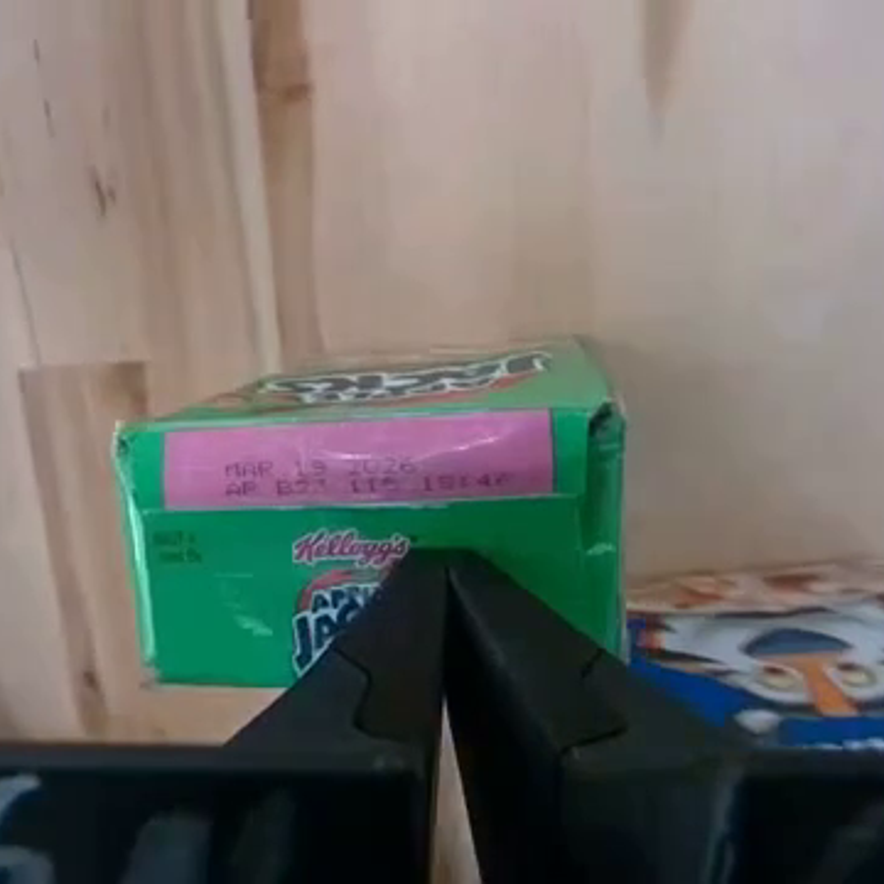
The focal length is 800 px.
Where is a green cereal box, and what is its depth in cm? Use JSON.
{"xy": [367, 457], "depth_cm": 11.1}
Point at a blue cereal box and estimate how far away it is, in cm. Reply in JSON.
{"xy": [809, 651], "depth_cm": 17.5}
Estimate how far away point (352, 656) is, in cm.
7.2
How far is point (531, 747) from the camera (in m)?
0.065
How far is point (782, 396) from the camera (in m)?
0.213
